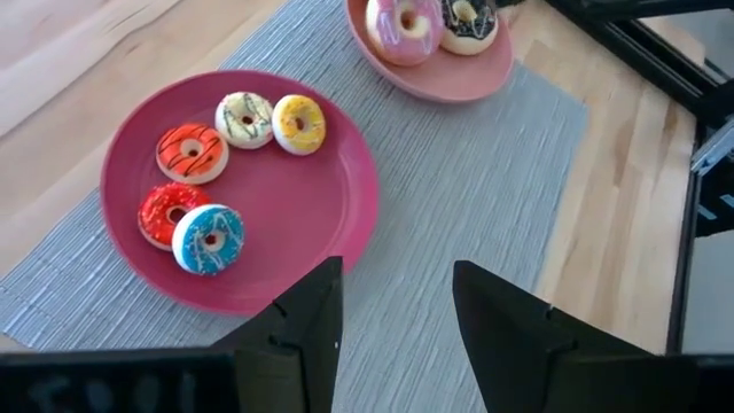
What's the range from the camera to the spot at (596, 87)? Around 50.4 centimeters.
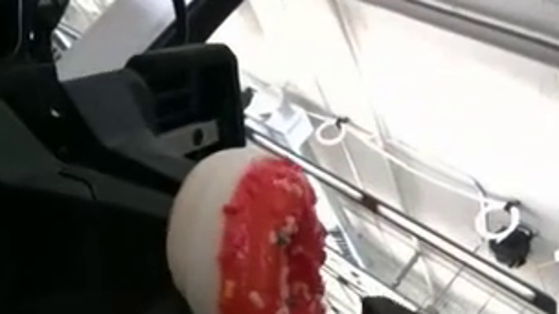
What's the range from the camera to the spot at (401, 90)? Around 272.4 centimeters.
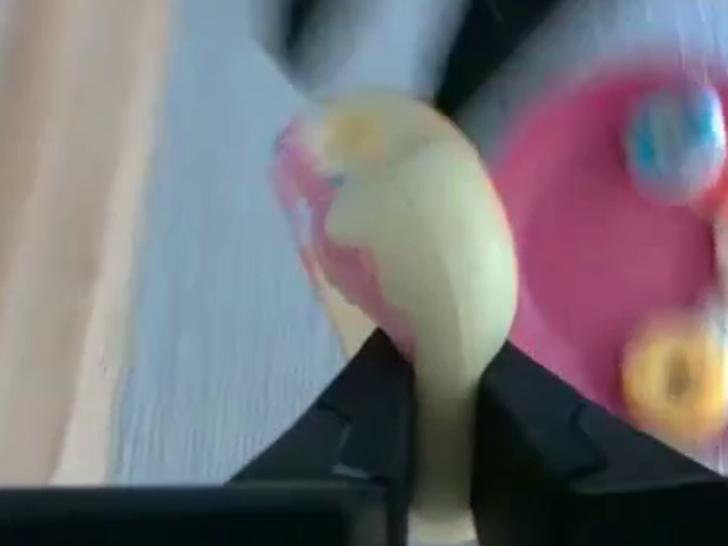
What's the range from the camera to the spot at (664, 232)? Around 32.9 centimeters.
